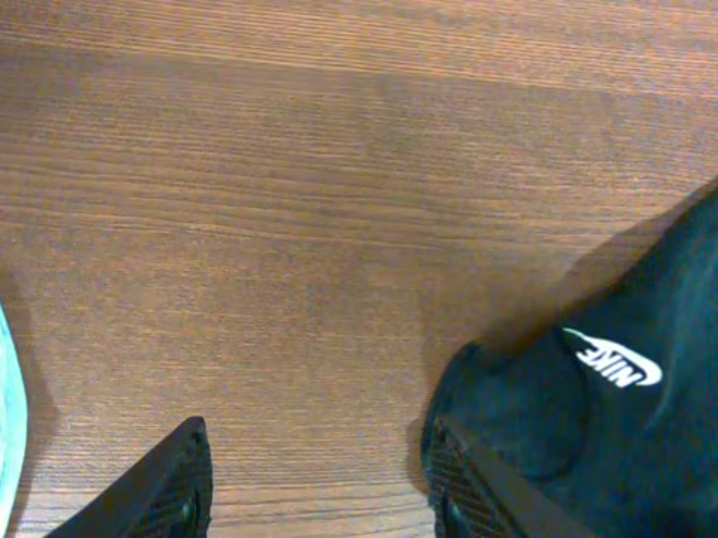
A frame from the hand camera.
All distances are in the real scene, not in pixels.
pixel 265,62–pixel 539,65 distance:
6.7 inches
depth at pixel 590,70:
12.5 inches
pixel 0,184 z-depth:
10.0 inches
closer to camera (pixel 193,504 vs pixel 54,157):
pixel 193,504
pixel 539,65 distance from viewpoint:
12.3 inches
pixel 265,62 depth (from camera):
11.2 inches
pixel 691,102 z distance from camera:
12.8 inches
